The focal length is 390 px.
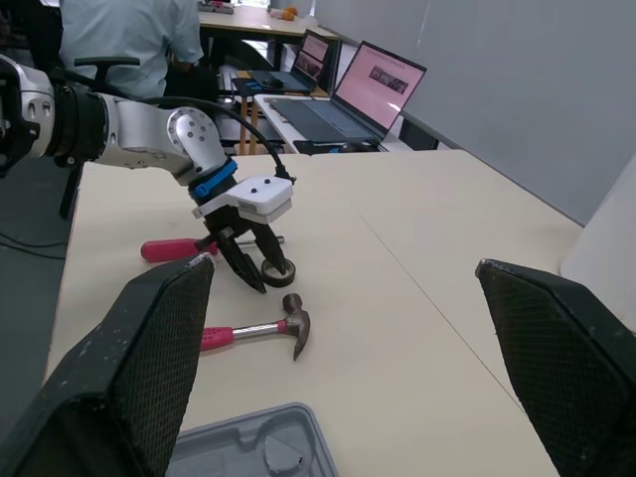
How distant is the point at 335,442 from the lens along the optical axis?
298mm

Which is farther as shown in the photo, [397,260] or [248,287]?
[397,260]

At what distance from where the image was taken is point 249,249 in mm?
479

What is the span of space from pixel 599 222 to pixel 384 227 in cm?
27.2

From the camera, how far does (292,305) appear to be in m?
0.394

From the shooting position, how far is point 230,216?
39.2 cm

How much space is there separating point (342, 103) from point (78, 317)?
1.039m

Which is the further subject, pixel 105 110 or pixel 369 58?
pixel 369 58

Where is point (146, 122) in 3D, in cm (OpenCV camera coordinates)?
(-15.5, -10.7, 35.1)

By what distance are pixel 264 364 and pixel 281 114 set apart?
2.937ft

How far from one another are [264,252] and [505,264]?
13.66 inches

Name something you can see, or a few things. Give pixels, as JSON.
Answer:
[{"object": "seated person", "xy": [130, 41]}]

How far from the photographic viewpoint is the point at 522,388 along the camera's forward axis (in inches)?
3.23

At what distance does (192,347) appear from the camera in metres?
0.085

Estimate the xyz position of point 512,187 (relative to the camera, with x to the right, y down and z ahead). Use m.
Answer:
(0.382, -0.102, 0.748)

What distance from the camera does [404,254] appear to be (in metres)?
0.520

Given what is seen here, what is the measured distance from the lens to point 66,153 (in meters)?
0.315

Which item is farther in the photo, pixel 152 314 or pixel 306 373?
pixel 306 373
